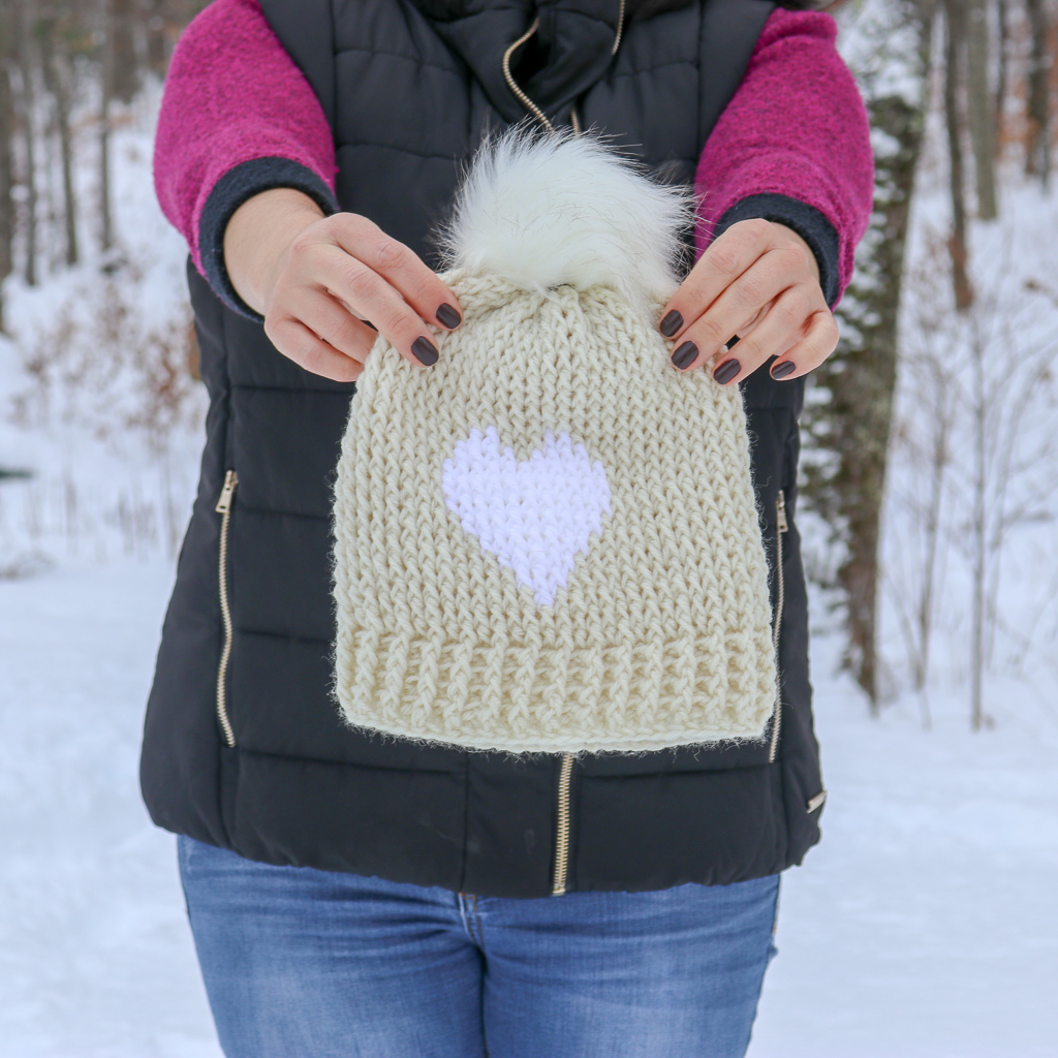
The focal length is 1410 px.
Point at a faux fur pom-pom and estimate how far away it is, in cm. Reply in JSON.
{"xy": [566, 216], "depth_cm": 69.8}
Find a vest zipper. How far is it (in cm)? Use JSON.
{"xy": [224, 603], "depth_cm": 83.6}
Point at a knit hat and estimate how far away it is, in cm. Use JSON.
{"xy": [554, 490], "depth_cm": 71.0}
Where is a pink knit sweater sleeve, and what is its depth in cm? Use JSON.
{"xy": [792, 142], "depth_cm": 76.7}
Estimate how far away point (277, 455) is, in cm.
81.4
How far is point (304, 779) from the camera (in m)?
0.820
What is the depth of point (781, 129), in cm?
77.3
